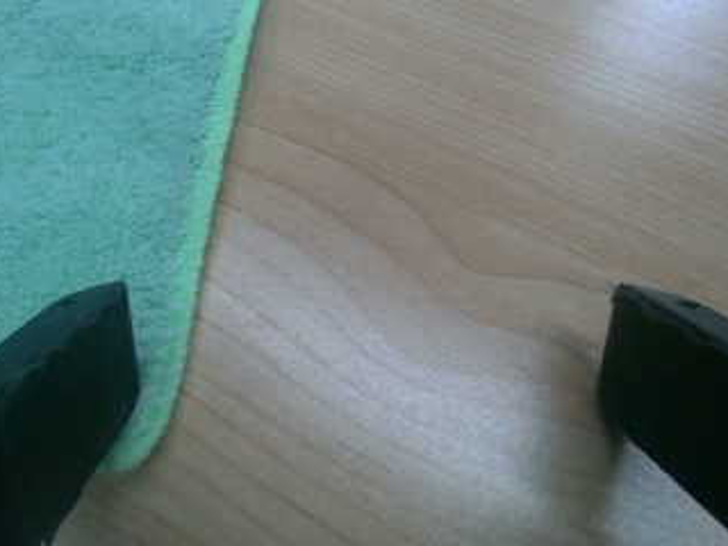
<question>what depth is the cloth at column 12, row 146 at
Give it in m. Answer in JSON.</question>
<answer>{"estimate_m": 0.119}</answer>
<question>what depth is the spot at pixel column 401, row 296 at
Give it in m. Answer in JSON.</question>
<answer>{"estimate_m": 0.108}</answer>
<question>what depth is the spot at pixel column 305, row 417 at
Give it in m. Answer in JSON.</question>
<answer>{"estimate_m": 0.096}</answer>
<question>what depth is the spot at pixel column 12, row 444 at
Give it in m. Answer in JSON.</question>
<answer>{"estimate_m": 0.054}</answer>
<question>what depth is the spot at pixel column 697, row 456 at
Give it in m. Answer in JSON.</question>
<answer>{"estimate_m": 0.073}</answer>
